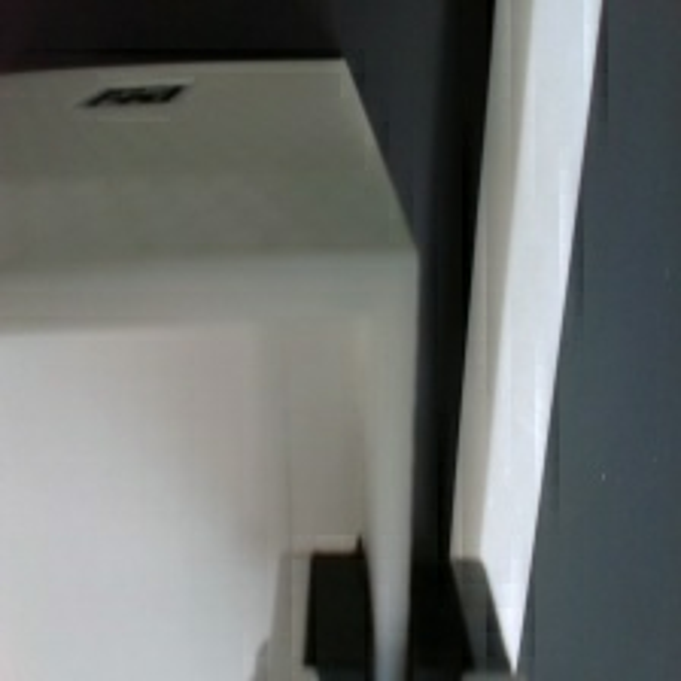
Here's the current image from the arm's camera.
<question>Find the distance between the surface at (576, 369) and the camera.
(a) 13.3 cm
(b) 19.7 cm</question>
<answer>b</answer>
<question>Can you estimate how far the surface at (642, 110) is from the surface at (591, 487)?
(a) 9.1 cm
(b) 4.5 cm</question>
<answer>a</answer>
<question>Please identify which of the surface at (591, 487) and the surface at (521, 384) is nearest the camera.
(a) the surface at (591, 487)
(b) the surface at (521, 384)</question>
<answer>b</answer>
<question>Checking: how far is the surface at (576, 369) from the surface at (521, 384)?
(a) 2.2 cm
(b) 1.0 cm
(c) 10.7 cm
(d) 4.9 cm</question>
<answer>d</answer>
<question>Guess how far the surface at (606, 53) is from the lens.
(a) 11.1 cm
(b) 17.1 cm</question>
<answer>b</answer>
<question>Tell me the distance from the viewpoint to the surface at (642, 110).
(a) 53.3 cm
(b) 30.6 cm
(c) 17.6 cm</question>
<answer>c</answer>
